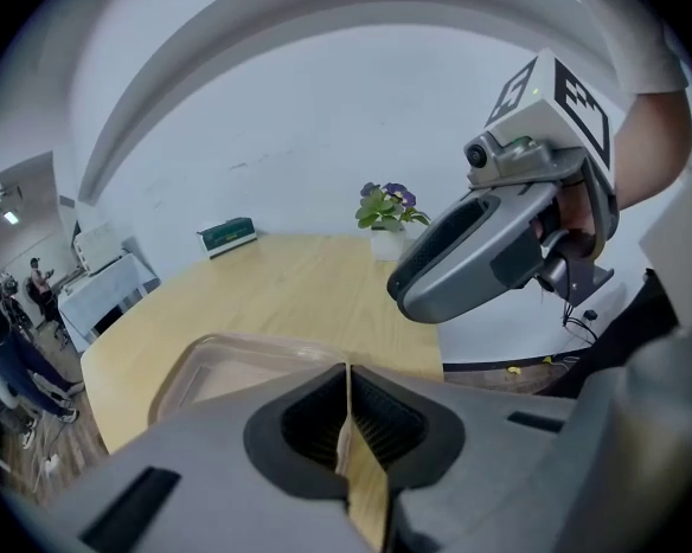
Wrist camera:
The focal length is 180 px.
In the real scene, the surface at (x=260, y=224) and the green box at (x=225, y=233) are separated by 14.1 centimetres, point to point.
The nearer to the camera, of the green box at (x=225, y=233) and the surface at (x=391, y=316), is the surface at (x=391, y=316).
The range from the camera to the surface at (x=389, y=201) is 27.3 centimetres.
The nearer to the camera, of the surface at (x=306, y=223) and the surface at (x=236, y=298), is the surface at (x=236, y=298).
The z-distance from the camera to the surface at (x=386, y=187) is 29.1 centimetres.
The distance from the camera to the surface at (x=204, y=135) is 42.9 centimetres.
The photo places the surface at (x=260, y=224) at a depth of 57.2 centimetres.
